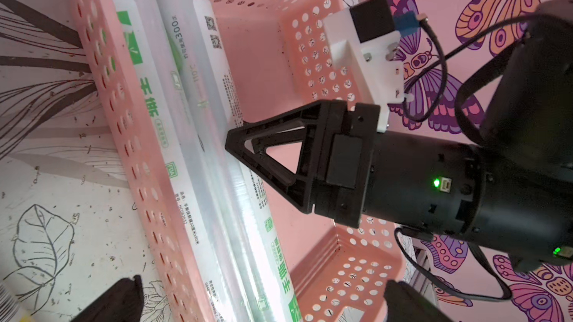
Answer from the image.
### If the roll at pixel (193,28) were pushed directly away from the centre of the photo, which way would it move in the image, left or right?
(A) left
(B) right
A

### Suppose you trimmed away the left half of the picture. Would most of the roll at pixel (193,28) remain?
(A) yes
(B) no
B

